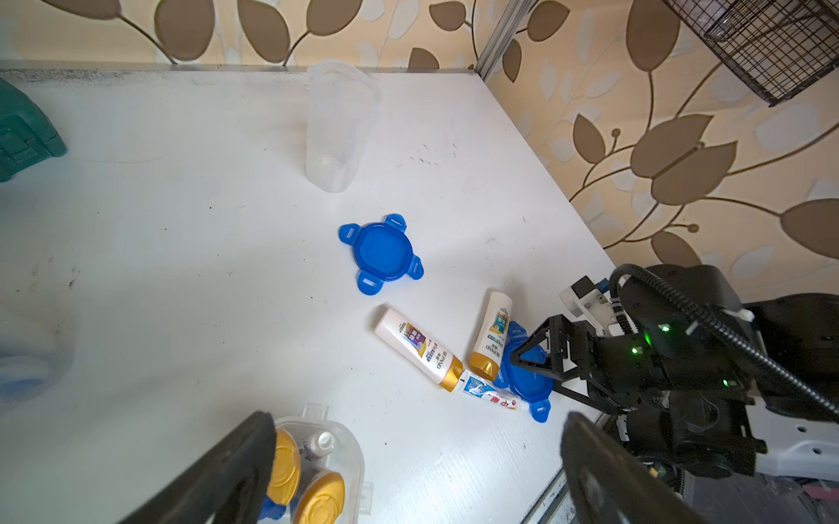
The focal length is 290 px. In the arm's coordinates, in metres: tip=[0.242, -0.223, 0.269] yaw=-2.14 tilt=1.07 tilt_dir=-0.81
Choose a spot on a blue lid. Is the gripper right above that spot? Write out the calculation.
Blue lid: at (386, 259)
Where the gripper would land: (338, 442)
Gap right in the image ≈ 0.052 m
Gap up in the image ≈ 0.209 m
Image right, in the arm's axes = (cos(yaw), sin(yaw)) = (cos(-2.14), sin(-2.14)) = (-0.539, -0.842)
Image up, in the arm's axes = (-sin(yaw), cos(yaw)) = (0.842, -0.539)
Move = gap right × image right + gap up × image up = 0.052 × (-0.539, -0.842) + 0.209 × (0.842, -0.539) = (0.148, -0.156) m
New position = tip + move = (0.242, -0.223) + (0.148, -0.156) = (0.390, -0.379) m
Length of the move = √(0.148² + (-0.156)²) = 0.215 m
Lined up (within 0.02 m)? 0.215 ≥ 0.02, so no
